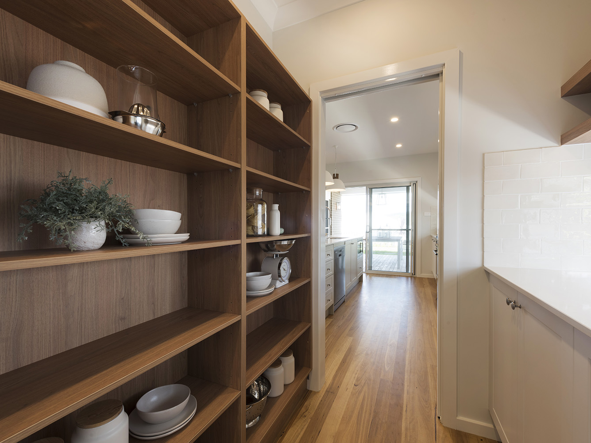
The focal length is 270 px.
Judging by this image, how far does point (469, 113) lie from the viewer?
160 cm

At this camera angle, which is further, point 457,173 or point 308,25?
point 308,25

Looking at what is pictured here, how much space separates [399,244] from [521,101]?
4973 mm

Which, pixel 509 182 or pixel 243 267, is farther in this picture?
pixel 509 182

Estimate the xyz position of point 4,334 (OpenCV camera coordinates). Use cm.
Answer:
(-79, 31, 71)

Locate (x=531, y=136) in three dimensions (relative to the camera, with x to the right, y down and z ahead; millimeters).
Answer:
(1301, -469, 1504)

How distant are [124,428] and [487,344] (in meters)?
1.81

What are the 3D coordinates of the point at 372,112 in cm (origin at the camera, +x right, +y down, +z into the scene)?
(99, -143, 351)

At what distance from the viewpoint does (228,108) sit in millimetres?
1188

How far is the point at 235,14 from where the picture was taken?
115cm

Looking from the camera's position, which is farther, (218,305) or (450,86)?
(450,86)

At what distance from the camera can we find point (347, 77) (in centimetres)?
183

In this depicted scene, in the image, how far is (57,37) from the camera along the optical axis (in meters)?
0.82

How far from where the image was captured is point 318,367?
196cm

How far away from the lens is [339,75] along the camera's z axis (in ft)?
6.15

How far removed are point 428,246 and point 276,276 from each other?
512 centimetres

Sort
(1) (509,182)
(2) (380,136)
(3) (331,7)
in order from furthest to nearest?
(2) (380,136) > (3) (331,7) > (1) (509,182)

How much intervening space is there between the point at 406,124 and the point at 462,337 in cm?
326

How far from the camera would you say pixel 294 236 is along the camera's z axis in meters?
1.66

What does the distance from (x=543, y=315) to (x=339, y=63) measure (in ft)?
5.88

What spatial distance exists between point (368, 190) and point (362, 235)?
2057mm

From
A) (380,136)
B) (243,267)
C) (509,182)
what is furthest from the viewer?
(380,136)

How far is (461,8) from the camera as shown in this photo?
1600 millimetres
